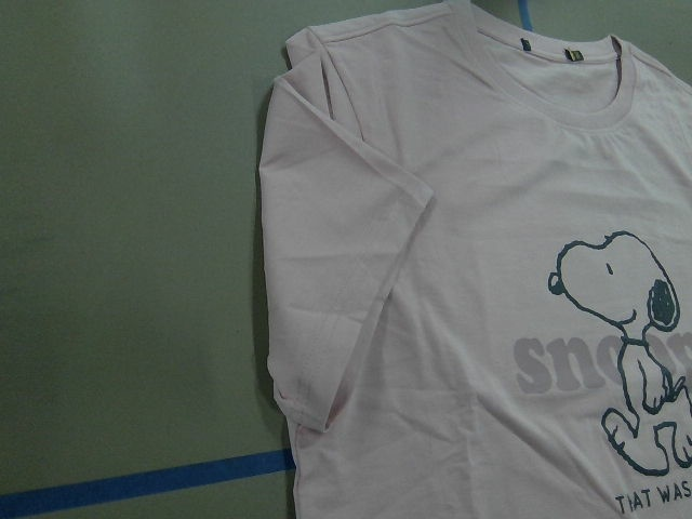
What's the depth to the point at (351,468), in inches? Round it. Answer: It's about 10 in away.
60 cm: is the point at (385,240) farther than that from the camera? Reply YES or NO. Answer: NO
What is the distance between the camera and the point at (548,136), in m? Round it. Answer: The camera is 0.39 m from the point at (548,136).
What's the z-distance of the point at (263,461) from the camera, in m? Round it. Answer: The depth is 0.25 m.
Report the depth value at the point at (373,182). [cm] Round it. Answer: Its depth is about 32 cm.
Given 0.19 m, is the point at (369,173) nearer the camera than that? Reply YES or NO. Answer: NO
